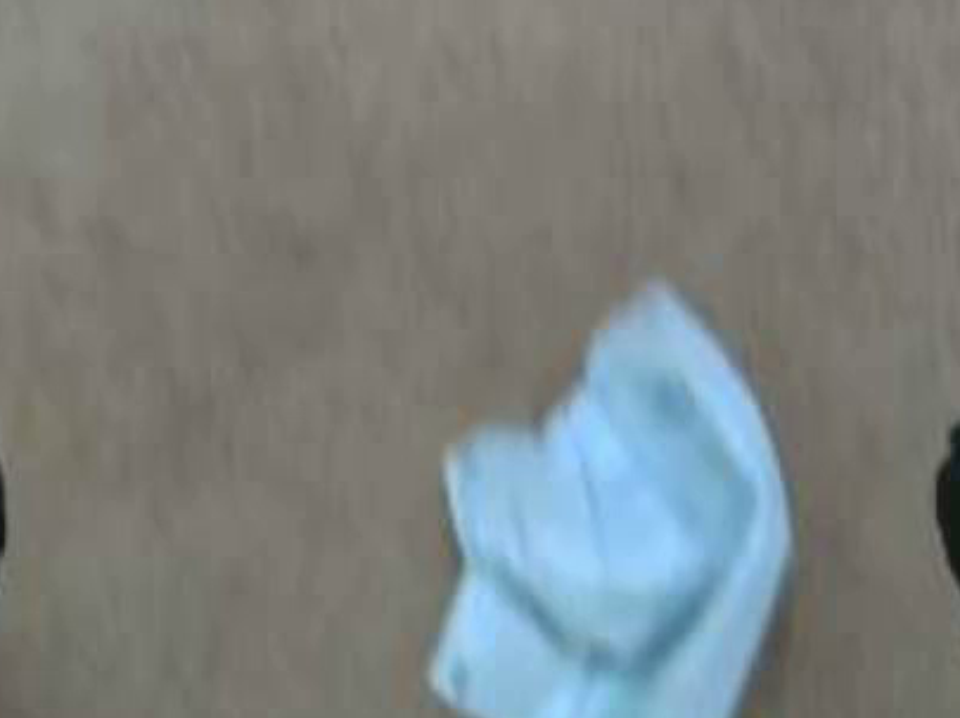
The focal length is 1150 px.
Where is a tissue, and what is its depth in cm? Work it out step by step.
Pixel: (617, 558)
Opposite edges: (445, 500), (770, 626)
Apparent size = √((770 − 445)² + (626 − 500)²) = 349 px
Real size ≈ 10.3 cm
Distance from the camera = focal length × real size ÷ apparent size = 1150 × 10.3 ÷ 349 = 33.9 cm
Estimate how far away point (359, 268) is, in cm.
40.0
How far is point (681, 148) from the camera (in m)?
0.39
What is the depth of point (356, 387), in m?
0.39
